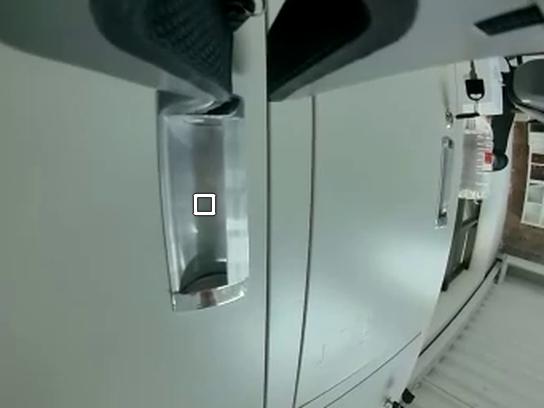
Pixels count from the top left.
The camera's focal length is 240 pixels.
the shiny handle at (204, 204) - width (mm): 41
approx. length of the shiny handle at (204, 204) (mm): 96
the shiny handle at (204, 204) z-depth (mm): 110
